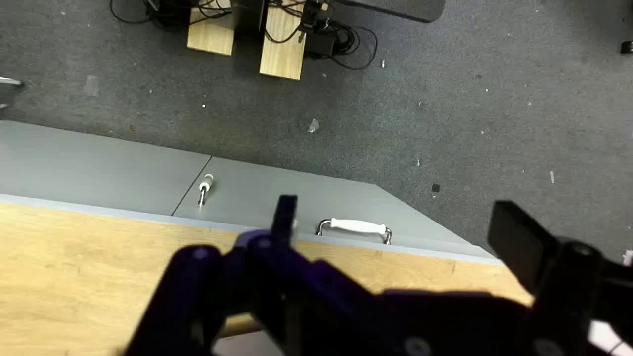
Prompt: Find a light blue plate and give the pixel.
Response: No light blue plate visible.

Prompt: Give the depth of the carpet at <469, 99> relative to the camera. No need to be exact. Say it as you would aloud.
Response: One hundred thirty-seven centimetres.

